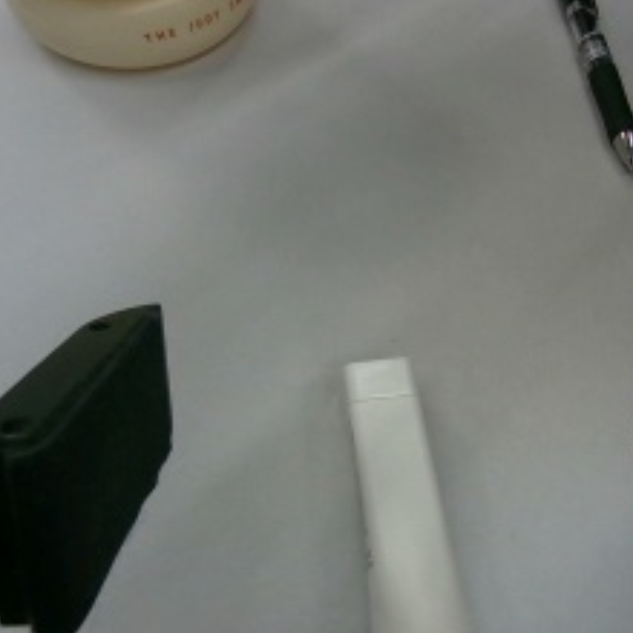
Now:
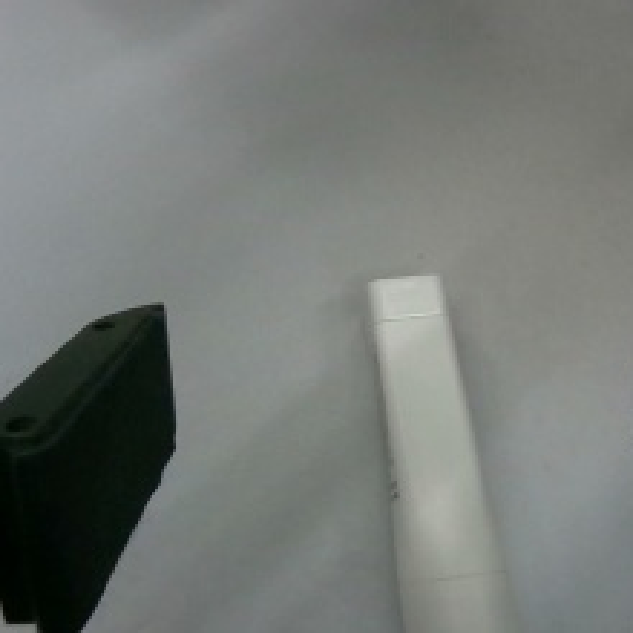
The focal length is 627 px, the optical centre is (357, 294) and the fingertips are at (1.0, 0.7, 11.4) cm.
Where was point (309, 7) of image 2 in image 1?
[295, 115]
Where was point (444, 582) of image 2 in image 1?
out of view
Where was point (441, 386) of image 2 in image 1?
[411, 461]
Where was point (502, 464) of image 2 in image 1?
[472, 533]
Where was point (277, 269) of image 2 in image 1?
[260, 352]
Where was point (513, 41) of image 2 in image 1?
[476, 143]
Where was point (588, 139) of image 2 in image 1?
[545, 231]
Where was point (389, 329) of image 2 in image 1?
[363, 409]
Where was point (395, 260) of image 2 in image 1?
[369, 345]
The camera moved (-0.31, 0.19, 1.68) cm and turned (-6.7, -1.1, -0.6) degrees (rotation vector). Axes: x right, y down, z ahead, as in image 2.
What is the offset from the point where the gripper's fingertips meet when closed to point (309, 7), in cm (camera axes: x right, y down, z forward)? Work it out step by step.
Match in image 1: (295, 115)
Lens distortion: small
With the camera's turn undone = (295, 115) rotated by (6.7, 1.1, 0.6) degrees = (307, 32)
Parallax in y = 32 - 7 = 25 px
Pixels from centre = 32 - 294 = -262 px
Depth = (focal length * move down - pixels from centre * move ahead) / parallax = (627 * 0.19 - (-262) * 1.68) / 25 = (119.13 - (-440.16)) / 25 = 559.29 / 25 = 22.4 cm
Right of the camera = (x - centre x) * depth / focal length = (309 - 357) * 22.4 / 627 = -1.7 cm
Down from the camera = (y - centre y) * depth / focal length = (7 - 294) * 22.4 / 627 = -10.3 cm
From the fingertips = (right, down, depth) - fingertips = (-1.7, -10.3, 22.4) - (1.0, 0.7, 11.4) = (-2.7, -11.0, 11.0) cm
Would the fingertips close on that exact spot? no
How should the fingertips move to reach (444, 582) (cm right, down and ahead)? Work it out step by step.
Match in image 1: out of view, so can't triangulate
Estimated depth: about 12.6 cm
Right of the camera = (x - centre x) * depth / focal length = (444 - 357) * 12.6 / 627 = 1.7 cm
Down from the camera = (y - centre y) * depth / focal length = (582 - 294) * 12.6 / 627 = 5.8 cm
From the fingertips = (right, down, depth) - fingertips = (1.7, 5.8, 12.6) - (1.0, 0.7, 11.4) = (0.7, 5.1, 1.2) cm
Would the fingertips close on that exact spot? no
